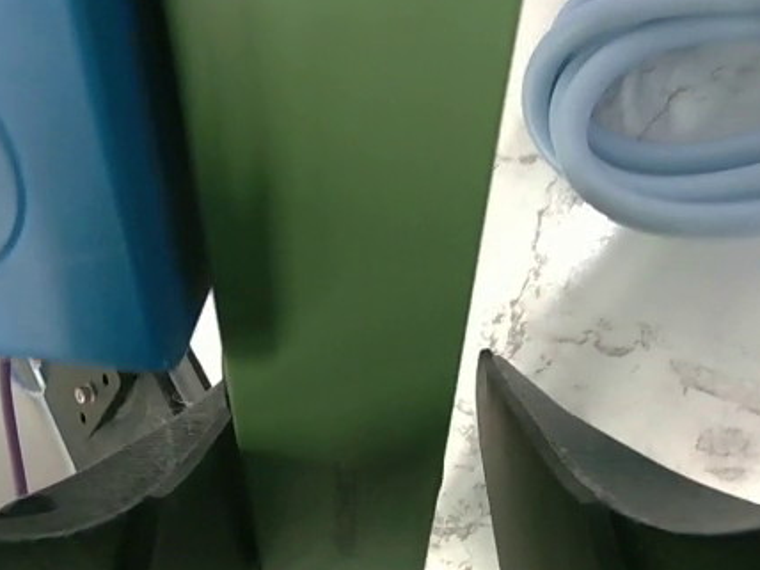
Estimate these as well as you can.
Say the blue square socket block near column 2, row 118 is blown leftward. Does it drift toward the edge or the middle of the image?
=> the edge
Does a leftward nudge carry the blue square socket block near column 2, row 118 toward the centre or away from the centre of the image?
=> away from the centre
